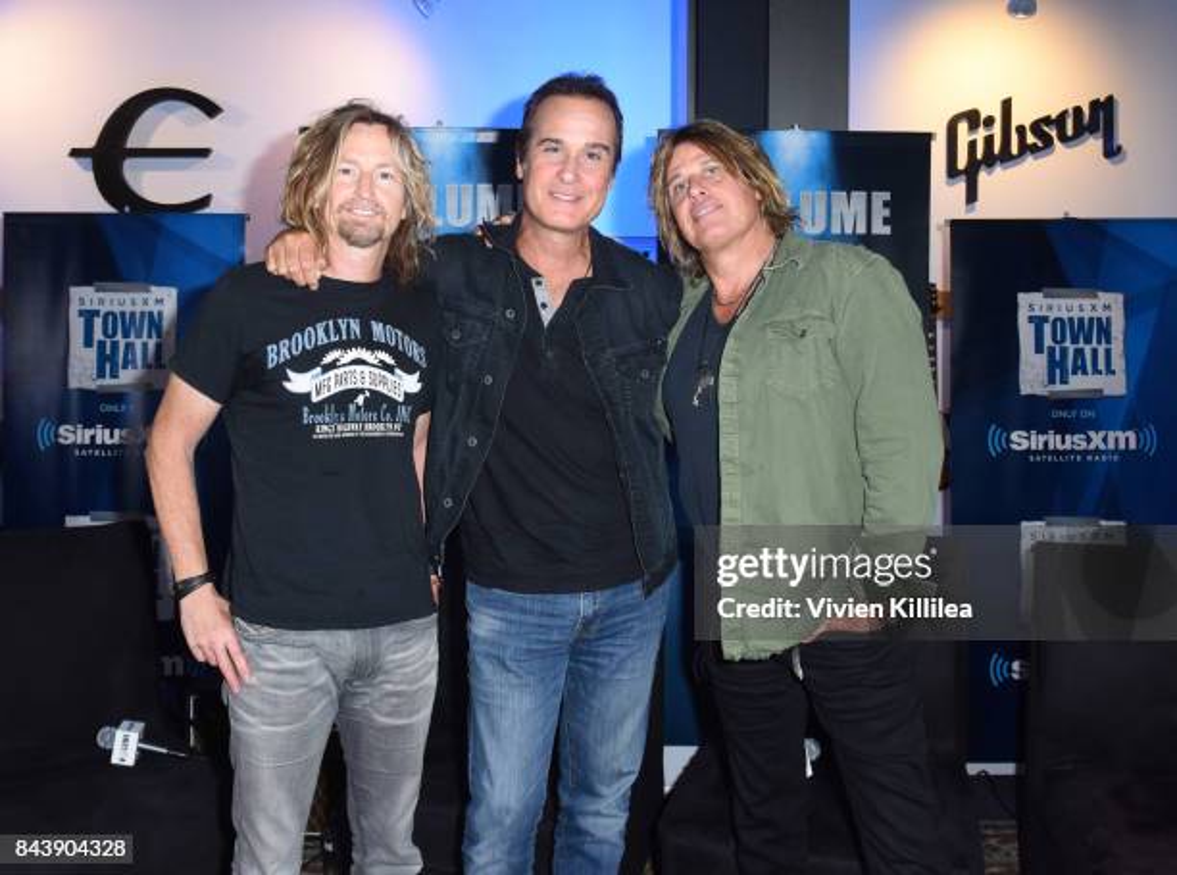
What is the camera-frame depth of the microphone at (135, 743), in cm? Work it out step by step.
Edge pixels: (96, 735), (188, 754)
Real span parallel to the image plane ≈ 22.7 cm
Span in the image = √((188 - 96)² + (754 - 735)²) = 94 px
Focal length ≈ 1050 px
Depth = focal length · real span / span in the image = 1050 · 22.7 / 94 = 253.6 cm
